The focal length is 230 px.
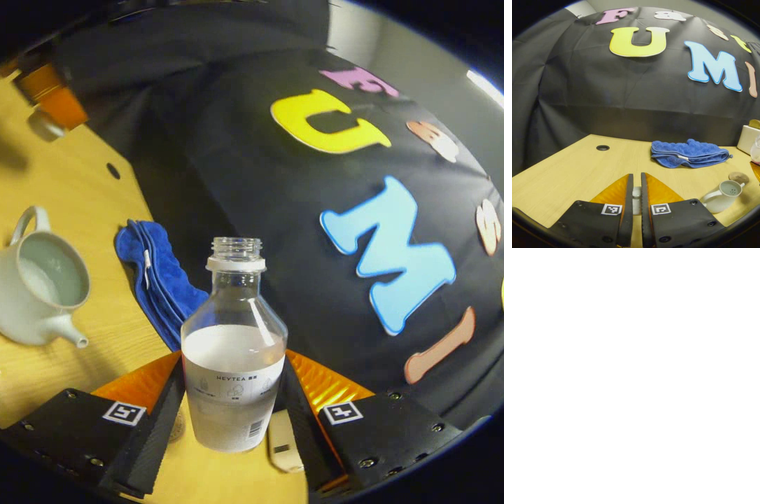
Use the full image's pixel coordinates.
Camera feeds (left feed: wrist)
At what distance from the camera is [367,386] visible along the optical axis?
0.407 metres

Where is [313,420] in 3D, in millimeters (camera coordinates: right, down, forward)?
(28, 77, 64)

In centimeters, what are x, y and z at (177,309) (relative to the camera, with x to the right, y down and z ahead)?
(-10.6, 9.3, 29.8)

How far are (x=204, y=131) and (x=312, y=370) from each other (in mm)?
741

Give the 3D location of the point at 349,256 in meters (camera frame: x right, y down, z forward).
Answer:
(0.226, 0.011, 0.482)

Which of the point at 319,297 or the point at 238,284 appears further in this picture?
the point at 319,297

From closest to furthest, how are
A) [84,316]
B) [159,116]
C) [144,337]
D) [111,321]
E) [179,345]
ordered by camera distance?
[84,316]
[111,321]
[144,337]
[179,345]
[159,116]

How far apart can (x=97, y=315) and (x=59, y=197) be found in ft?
0.738

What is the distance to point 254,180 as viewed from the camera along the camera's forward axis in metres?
0.549

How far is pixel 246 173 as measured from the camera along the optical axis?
0.554m

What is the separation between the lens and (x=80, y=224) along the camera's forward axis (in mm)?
264

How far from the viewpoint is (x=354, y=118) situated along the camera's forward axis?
0.578 meters

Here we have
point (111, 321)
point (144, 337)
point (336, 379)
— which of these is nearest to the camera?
point (336, 379)

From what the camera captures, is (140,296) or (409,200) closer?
(140,296)

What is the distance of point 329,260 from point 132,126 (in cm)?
85.7

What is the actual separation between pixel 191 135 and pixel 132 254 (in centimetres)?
51.9

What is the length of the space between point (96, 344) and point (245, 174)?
531 mm

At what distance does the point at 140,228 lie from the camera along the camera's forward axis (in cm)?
37.8

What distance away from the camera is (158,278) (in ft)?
1.045

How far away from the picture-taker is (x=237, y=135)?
589 millimetres

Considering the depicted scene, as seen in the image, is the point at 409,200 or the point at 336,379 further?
the point at 409,200

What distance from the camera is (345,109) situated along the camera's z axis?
1.938 feet

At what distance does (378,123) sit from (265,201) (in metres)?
0.570
